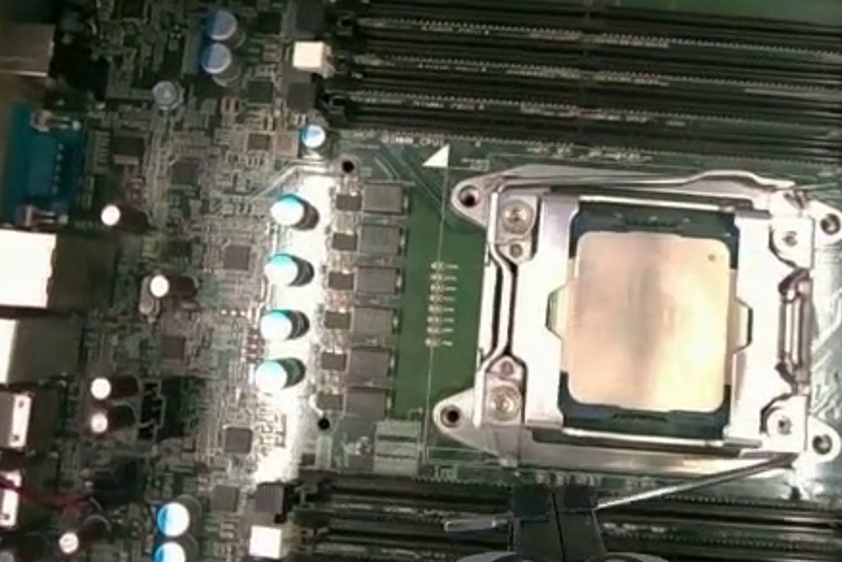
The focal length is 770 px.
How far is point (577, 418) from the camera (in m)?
0.19
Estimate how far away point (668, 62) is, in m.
0.20
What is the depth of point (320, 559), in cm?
18.6
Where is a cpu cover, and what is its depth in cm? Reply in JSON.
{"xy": [520, 312], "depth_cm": 19.0}
